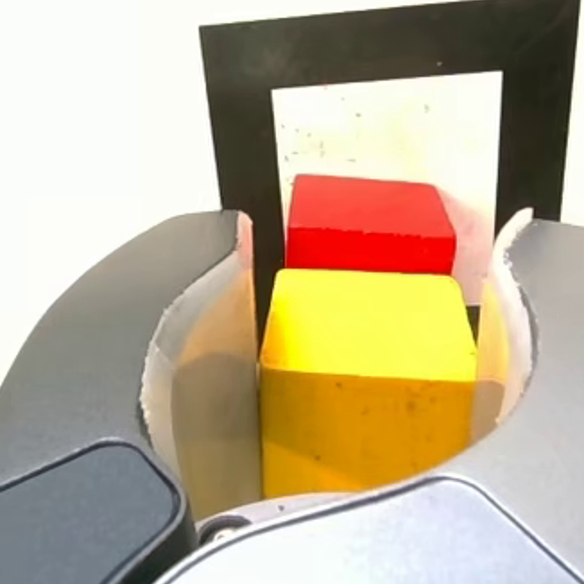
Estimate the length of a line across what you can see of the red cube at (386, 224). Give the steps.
Real size ~ 4.0 cm
Opposite edges: (288, 220), (453, 228)
Apparent size = sqrt((453 - 288)**2 + (228 - 220)**2) = 165 px
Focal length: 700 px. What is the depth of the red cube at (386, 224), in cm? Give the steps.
Distance = focal length * real size / apparent size = 700 * 4.0 / 165 = 17.0 cm
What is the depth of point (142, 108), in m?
0.198
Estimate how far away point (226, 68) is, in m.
0.191
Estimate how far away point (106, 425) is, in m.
0.076
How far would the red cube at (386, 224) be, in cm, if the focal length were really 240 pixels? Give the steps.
Distance = focal length * real size / apparent size = 240 * 4.0 / 165 = 5.8 cm
